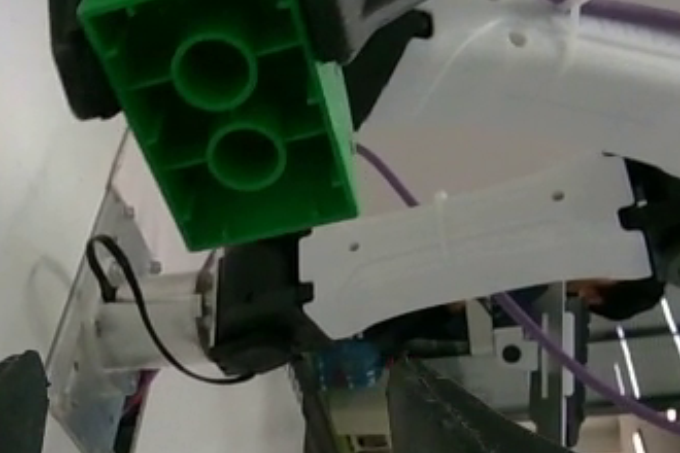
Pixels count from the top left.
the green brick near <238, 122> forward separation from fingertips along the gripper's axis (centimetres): 1.8
